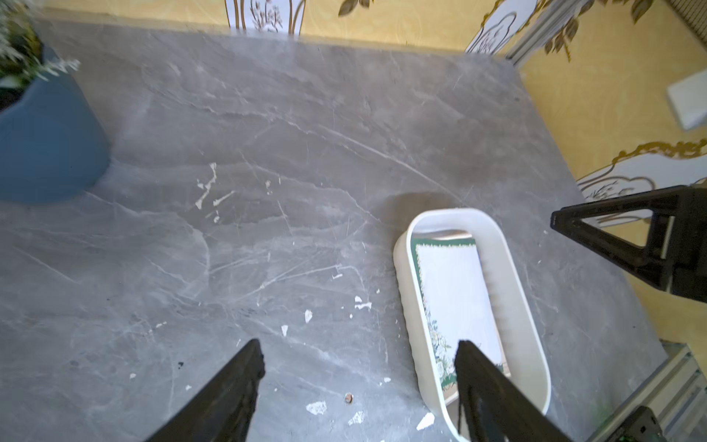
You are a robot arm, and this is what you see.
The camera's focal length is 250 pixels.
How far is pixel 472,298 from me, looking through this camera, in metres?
About 0.378 m from the camera.
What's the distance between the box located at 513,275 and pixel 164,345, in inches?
It comes to 16.9 in.
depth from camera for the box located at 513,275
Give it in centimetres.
The box located at 513,275 sits about 35.2 cm away.
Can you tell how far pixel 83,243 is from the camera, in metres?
Somewhere near 0.248 m.
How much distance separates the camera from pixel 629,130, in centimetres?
53.3 cm from the camera.
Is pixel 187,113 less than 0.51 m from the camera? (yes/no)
yes
